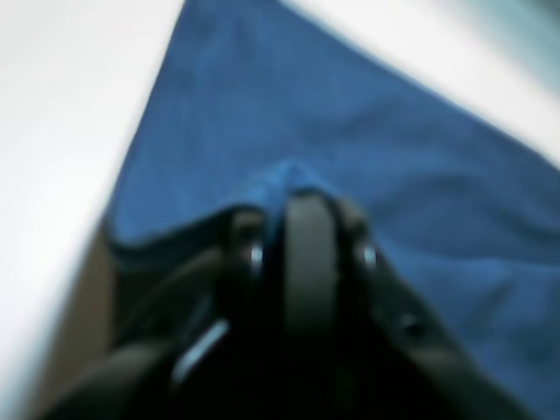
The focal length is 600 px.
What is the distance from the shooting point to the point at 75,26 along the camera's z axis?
0.363 m

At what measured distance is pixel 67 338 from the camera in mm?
275

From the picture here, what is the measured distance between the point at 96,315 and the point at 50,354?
29 mm

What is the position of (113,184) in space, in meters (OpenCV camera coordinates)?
(-0.089, -0.013, 0.324)

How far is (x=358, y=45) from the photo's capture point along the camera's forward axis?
47.6 cm

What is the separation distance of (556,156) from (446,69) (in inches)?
5.04

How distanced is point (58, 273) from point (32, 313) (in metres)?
0.023

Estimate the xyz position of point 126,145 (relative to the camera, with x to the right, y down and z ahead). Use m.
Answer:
(-0.085, -0.035, 0.338)

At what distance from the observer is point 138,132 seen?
337mm

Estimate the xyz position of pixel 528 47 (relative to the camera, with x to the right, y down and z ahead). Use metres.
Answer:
(0.244, -0.157, 0.600)

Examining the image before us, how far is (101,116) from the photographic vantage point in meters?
0.341

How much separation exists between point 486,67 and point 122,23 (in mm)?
328

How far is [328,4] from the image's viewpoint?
0.483 metres

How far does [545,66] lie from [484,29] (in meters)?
0.076

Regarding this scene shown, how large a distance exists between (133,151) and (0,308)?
0.355ft

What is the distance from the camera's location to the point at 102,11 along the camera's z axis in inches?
14.87

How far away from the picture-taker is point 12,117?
0.317 meters

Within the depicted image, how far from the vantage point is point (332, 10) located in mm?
481
